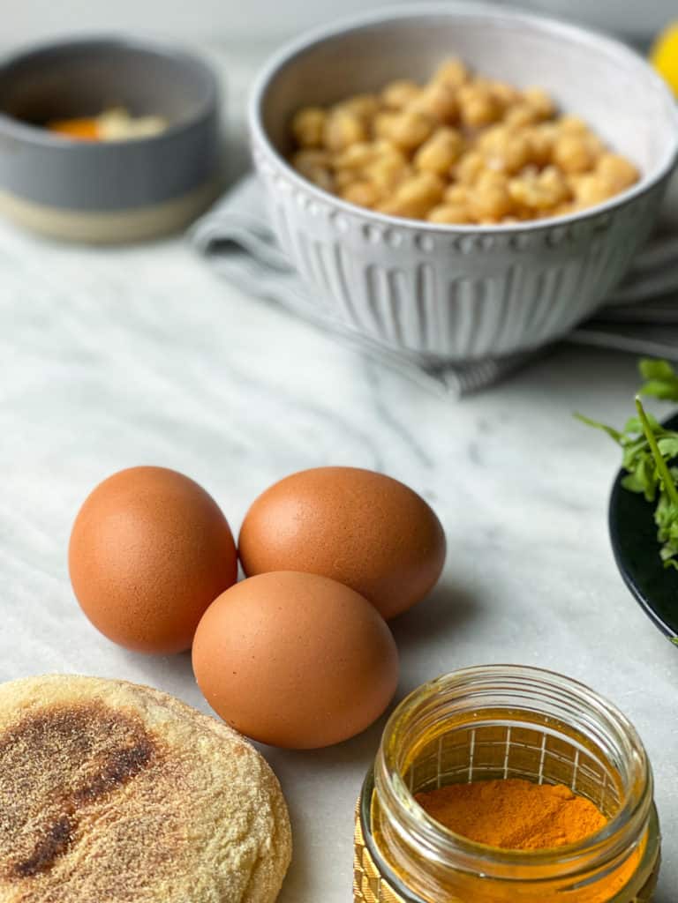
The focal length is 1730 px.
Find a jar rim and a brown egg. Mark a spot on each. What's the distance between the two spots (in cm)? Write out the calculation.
Jar rim: pixel (504, 857), depth ≈ 39.4 cm
Brown egg: pixel (296, 660), depth ≈ 44.5 cm
Offset across the image ≈ 6.2 cm
Depth offset = 44.5 - 39.4 = 5.1 cm
Total distance = sqrt(offset across the image^2 + depth offset^2) = sqrt(6.2^2 + 5.1^2) = 8.0 cm
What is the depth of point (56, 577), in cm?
53.0
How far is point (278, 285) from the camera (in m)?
0.654
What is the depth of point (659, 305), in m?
0.630
